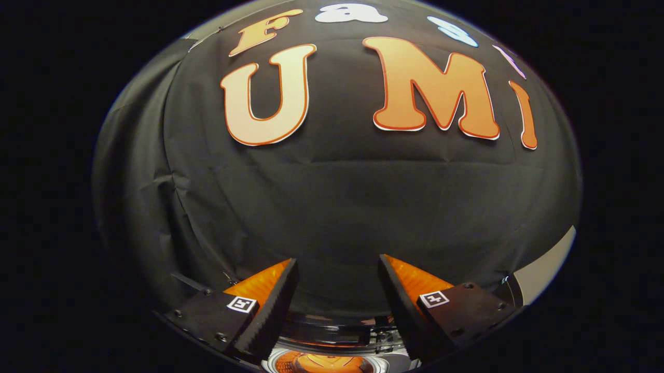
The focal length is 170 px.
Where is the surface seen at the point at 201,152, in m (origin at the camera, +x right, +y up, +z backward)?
(-0.489, 0.169, -0.452)

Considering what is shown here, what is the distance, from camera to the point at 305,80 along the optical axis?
1.058 feet

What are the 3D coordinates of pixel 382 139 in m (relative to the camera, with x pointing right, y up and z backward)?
(0.102, 0.139, -0.357)

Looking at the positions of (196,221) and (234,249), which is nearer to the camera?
(196,221)

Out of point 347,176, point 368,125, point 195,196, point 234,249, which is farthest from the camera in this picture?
point 234,249

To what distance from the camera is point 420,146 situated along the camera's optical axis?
1.134ft

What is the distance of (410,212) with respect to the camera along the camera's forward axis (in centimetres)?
41.3

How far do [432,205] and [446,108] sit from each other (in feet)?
0.948

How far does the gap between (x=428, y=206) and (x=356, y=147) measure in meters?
0.252

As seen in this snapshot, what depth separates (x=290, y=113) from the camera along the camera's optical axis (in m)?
0.366

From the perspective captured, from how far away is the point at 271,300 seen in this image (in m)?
0.075

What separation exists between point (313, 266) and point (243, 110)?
63.1cm

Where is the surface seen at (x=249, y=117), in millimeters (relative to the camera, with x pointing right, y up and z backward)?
(-243, 244, -386)

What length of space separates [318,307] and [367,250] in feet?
1.801

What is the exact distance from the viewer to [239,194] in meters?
0.497

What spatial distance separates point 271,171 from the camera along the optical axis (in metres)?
0.439

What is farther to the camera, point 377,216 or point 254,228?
point 254,228

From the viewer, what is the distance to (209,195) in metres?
0.503

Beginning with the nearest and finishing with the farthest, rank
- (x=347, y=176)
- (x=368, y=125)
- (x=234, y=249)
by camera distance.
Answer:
(x=368, y=125)
(x=347, y=176)
(x=234, y=249)

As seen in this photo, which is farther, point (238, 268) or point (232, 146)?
point (238, 268)

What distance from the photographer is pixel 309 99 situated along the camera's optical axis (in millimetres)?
345

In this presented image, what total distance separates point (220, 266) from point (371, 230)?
66.7cm

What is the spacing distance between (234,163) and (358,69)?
465mm
